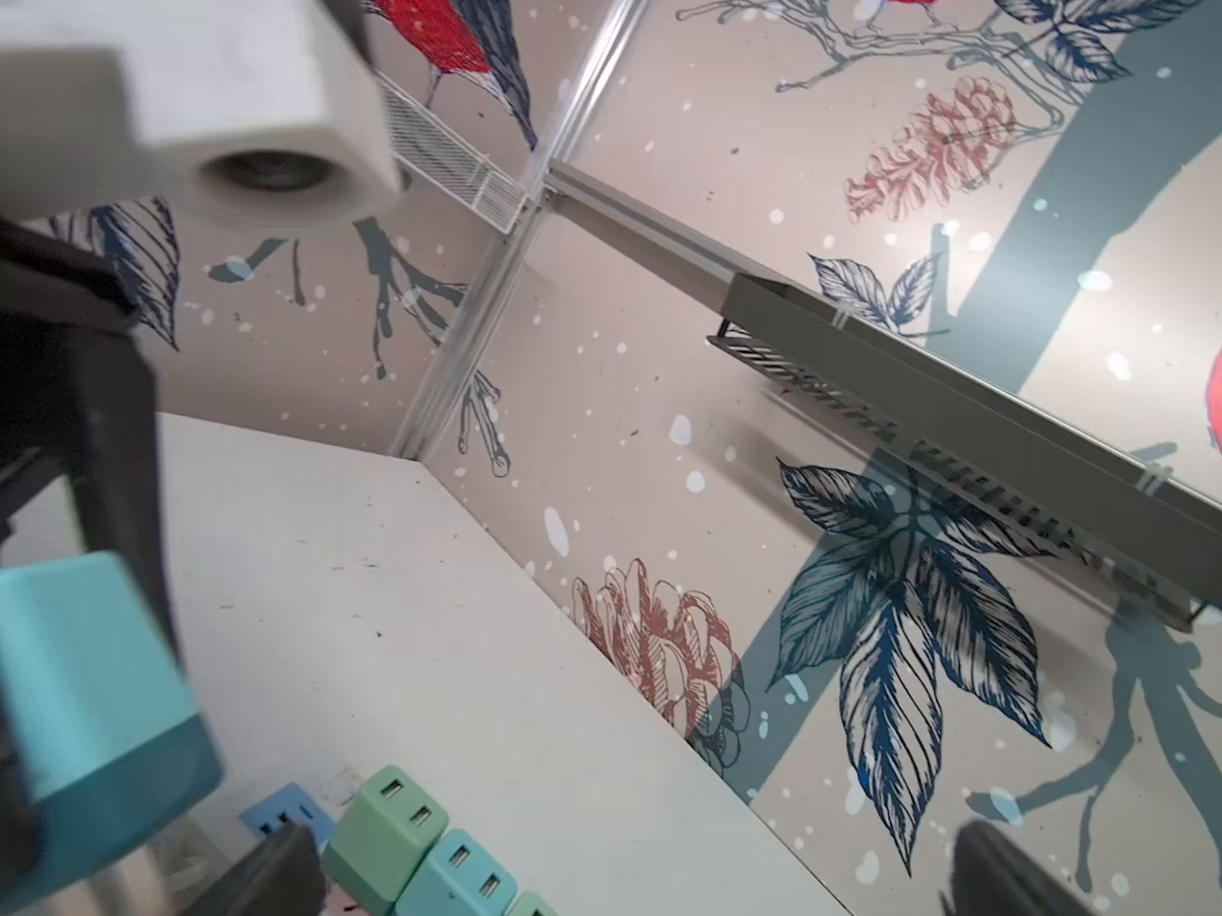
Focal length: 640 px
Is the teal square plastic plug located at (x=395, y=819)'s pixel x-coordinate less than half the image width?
Yes
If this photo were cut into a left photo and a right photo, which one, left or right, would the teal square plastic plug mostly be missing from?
Right
